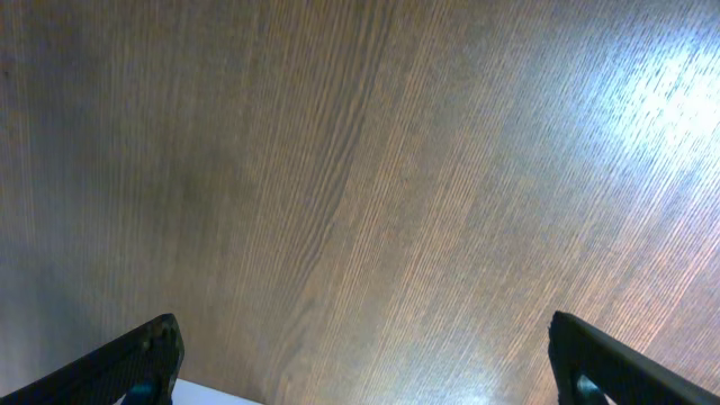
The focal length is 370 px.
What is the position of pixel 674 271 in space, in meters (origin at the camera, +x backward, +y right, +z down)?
(-0.287, 0.252, 0.056)

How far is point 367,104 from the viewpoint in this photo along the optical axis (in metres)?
0.275

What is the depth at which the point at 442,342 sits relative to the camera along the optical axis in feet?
1.089

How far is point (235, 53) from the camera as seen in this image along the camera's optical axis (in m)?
0.274

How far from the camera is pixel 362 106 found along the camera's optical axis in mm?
276

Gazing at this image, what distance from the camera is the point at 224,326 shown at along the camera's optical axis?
35.5 centimetres

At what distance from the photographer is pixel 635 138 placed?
26.1 cm

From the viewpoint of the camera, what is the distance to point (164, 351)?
0.087 metres

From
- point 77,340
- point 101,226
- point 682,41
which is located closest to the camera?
point 682,41

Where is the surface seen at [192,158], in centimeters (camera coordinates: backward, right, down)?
(-30.4, -13.7, -3.6)

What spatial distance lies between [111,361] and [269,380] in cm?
33.9

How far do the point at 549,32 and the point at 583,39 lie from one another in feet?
0.076

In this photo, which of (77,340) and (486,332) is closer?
(486,332)

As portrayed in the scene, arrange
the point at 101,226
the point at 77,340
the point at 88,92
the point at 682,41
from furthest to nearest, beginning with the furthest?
the point at 77,340 > the point at 101,226 > the point at 88,92 > the point at 682,41

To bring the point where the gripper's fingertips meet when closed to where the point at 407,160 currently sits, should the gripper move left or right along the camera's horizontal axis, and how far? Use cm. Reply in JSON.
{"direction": "right", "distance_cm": 4.0}

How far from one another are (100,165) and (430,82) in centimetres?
28.8

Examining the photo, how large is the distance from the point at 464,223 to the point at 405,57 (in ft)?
0.444

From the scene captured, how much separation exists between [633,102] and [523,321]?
191 millimetres

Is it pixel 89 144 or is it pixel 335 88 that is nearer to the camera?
pixel 335 88

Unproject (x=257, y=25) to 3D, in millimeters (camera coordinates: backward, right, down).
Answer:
(-266, -73, -129)

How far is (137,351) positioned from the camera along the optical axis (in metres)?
0.077

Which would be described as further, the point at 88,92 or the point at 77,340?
the point at 77,340

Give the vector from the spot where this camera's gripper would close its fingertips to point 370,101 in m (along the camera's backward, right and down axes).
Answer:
(-0.179, 0.011, -0.109)

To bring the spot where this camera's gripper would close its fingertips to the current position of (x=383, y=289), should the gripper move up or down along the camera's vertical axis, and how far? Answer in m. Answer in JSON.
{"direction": "down", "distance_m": 0.043}

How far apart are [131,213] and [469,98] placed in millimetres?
306

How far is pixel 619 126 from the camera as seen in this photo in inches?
10.22

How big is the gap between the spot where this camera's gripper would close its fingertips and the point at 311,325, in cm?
26.5
